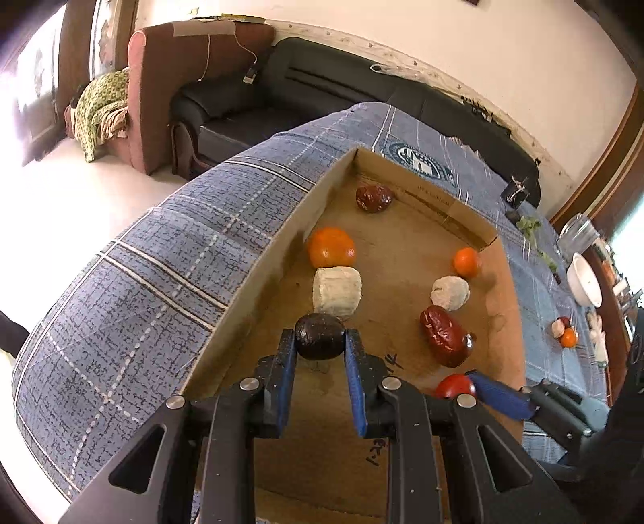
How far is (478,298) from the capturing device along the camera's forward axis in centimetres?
21.6

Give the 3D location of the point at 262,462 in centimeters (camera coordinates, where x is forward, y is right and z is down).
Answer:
(9.5, -2.9, 9.6)

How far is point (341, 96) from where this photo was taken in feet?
3.660

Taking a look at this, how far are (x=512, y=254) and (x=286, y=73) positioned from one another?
4.849 feet

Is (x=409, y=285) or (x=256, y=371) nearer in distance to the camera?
(x=256, y=371)

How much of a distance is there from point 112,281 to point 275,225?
12.6 cm

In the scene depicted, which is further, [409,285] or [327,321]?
[409,285]

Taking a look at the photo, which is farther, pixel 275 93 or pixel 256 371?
pixel 275 93

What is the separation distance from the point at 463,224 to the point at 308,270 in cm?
20.5

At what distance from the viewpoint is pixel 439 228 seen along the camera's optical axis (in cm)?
26.2

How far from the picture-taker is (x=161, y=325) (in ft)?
0.382

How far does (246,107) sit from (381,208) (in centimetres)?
129.9

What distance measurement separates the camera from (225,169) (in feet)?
0.686

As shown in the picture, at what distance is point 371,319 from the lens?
164 mm

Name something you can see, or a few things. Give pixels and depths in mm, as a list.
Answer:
- red date (444, 336): 146 mm
- dark round fruit (319, 336): 112 mm
- box (257, 265): 122 mm
- small orange (467, 262): 210 mm
- pale chunk (337, 290): 136 mm

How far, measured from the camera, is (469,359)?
0.555ft

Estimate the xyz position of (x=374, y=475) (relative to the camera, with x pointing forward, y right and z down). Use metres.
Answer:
(0.103, 0.030, 0.116)

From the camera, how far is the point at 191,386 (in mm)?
83
